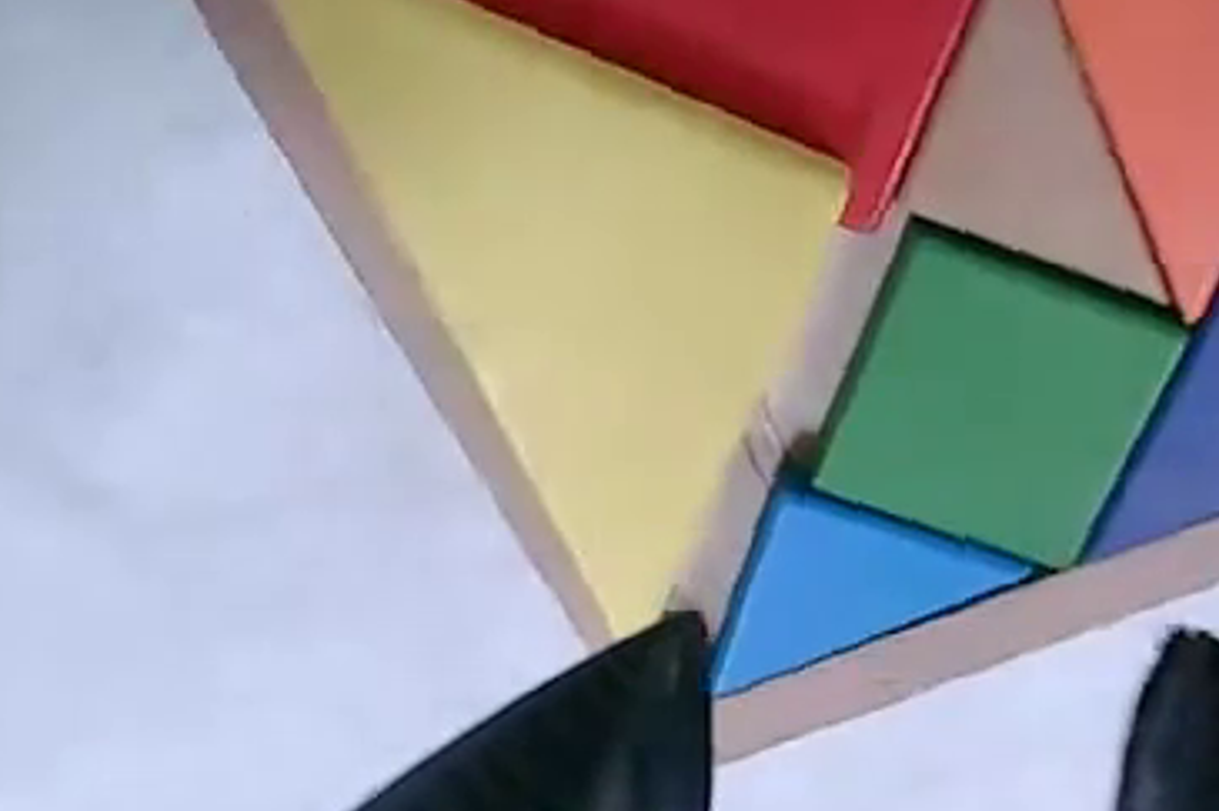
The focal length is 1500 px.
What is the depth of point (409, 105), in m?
0.162
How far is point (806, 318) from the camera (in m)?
0.176
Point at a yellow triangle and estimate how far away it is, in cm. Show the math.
Location: (612, 241)
Edge pixels: (425, 285), (722, 118)
Apparent span = √((722 - 425)² + (285 - 118)²) = 341 px
Actual span ≈ 3.9 cm
Distance from the camera = focal length × actual span / apparent span = 1500 × 3.9 / 341 = 17.2 cm
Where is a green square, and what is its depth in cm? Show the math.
Location: (1006, 375)
Edge pixels: (859, 347), (1126, 454)
Apparent span = √((1126 - 859)² + (454 - 347)²) = 288 px
Actual span ≈ 3.5 cm
Distance from the camera = focal length × actual span / apparent span = 1500 × 3.5 / 288 = 18.2 cm
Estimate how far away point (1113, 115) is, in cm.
16.3
